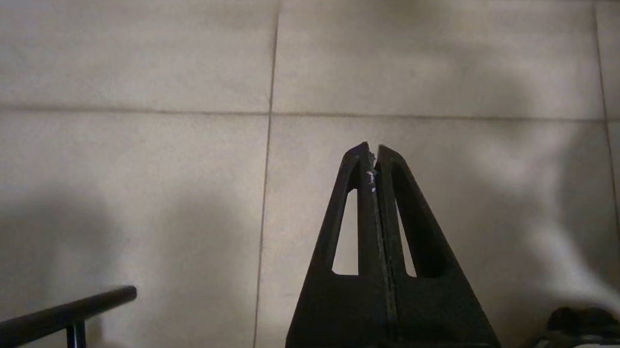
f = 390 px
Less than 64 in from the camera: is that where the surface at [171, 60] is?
Yep.
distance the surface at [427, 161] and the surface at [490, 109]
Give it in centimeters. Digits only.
14.7
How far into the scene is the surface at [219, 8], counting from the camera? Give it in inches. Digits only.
29.8
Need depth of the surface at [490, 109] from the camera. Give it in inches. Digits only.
26.6
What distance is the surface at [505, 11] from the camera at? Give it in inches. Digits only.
27.7
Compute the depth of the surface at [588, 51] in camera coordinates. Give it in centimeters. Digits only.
67.4
